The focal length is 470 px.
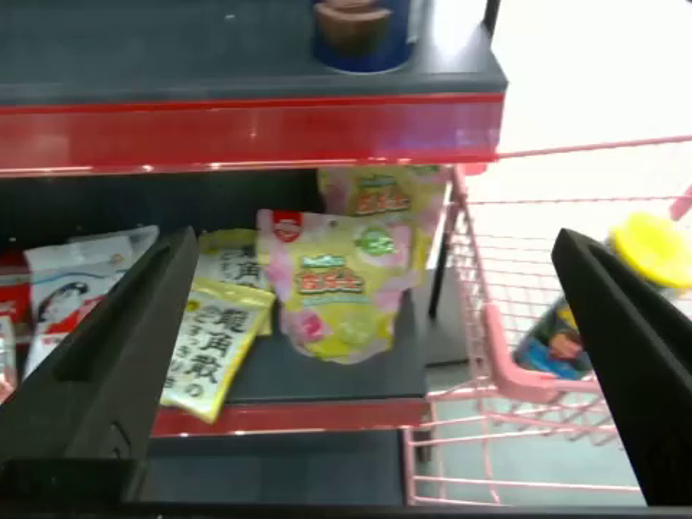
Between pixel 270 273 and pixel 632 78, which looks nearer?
pixel 270 273

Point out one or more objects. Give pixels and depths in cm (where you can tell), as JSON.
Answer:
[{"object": "pink wire cart", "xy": [627, 159]}, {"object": "pale green bag", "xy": [353, 274], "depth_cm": 53.2}, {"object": "yellow-lidded can", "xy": [558, 343], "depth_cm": 43.0}]

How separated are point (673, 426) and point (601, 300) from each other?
0.099 ft

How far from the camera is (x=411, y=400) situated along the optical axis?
0.594 m

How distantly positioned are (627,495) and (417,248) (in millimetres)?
868

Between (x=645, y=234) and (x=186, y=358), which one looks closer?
(x=645, y=234)

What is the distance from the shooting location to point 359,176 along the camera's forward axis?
62.1cm

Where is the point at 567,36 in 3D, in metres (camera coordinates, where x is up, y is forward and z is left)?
(1.131, 2.443, -1.120)

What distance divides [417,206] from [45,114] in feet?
1.462

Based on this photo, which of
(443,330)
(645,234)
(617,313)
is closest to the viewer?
(617,313)

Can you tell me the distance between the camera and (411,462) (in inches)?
35.45

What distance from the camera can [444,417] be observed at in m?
1.111

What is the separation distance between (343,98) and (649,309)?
0.211 metres

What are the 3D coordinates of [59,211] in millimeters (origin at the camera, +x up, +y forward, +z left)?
(73, 712, 433)

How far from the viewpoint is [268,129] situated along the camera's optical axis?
0.906ft

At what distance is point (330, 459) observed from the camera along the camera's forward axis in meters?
0.906

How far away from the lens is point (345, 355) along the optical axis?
0.610 m

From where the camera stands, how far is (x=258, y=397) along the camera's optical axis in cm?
59.2
